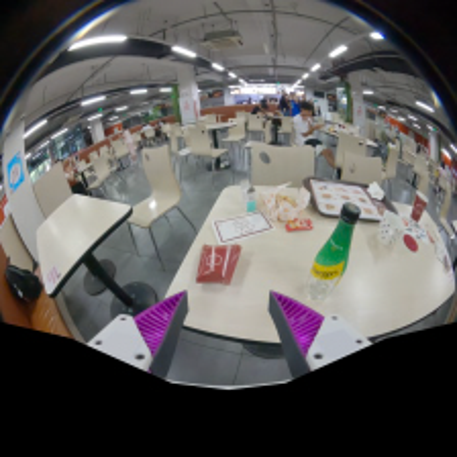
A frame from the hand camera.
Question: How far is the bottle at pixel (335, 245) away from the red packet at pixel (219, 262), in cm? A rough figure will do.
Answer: roughly 24 cm

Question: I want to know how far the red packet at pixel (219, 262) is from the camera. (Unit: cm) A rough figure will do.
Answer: roughly 38 cm

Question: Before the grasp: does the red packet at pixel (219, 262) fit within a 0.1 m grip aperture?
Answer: yes

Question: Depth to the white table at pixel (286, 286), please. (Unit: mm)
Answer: roughly 350 mm

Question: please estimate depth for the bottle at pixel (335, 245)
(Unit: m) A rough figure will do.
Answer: roughly 0.24 m

